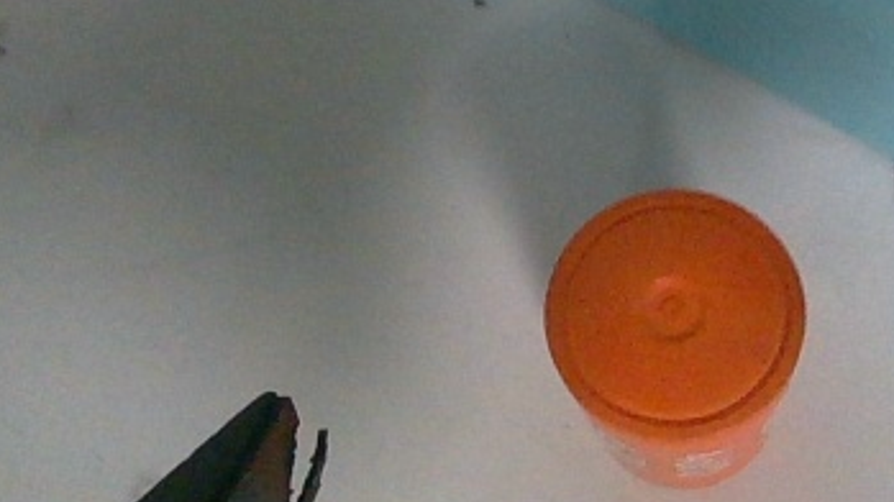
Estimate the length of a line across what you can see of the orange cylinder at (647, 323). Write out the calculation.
Real size: about 4.5 cm
Edges: (551, 282), (787, 383)
Size in the image = sqrt((787 - 551)^2 + (383 - 282)^2) = 257 px
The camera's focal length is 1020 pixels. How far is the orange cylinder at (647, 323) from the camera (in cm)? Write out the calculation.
Depth = focal length * real size / size in the image = 1020 * 4.5 / 257 = 17.9 cm
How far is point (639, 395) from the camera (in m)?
0.174
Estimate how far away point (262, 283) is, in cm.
27.2
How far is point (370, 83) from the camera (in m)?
0.295
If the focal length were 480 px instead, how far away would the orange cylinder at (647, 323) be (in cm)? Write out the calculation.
Depth = focal length * real size / size in the image = 480 * 4.5 / 257 = 8.4 cm
